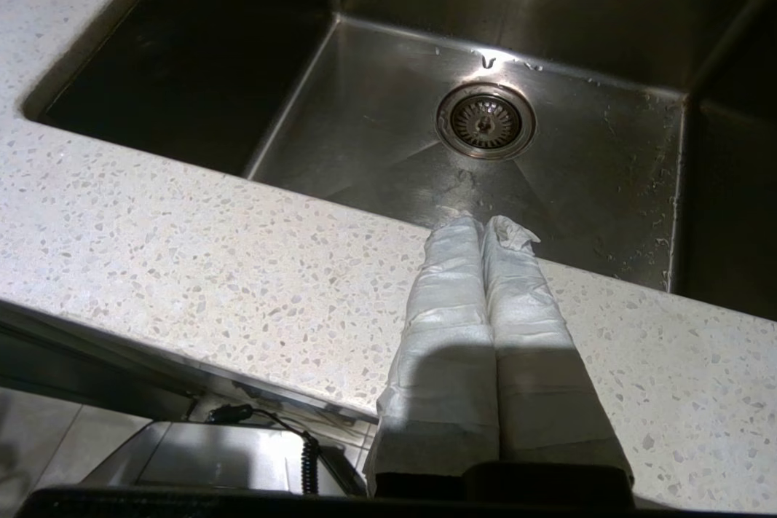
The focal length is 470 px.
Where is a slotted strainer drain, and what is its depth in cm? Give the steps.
Location: (483, 114)
Endpoints: (437, 121), (533, 121)
Size in pixels = 533 - 437 = 96 px
True size: about 11.8 cm
Distance = focal length * true size / size in pixels = 470 * 11.8 / 96 = 57.8 cm
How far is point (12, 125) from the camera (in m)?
0.269
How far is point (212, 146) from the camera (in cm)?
45.2
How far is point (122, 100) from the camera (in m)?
0.347
